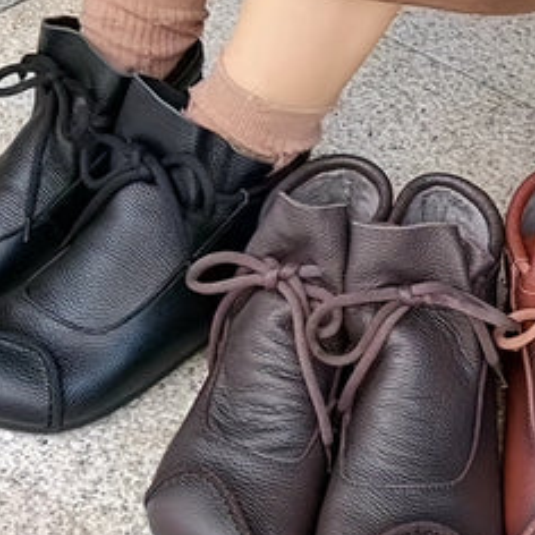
Does the pair of black boots at 69,245 lie beyond 0.6 m of the camera? Yep.
How far back from the lens is the black shoelace at 55,112? 1.4 m.
Judging from the image, how far is the brown shoelace at 388,320 from the pair of black boots at 69,245? 0.2 m.
depth from camera for the brown shoelace at 388,320 1.3 m.
Would the spot at 121,41 be more than 0.85 m from the camera in this shot? Yep.
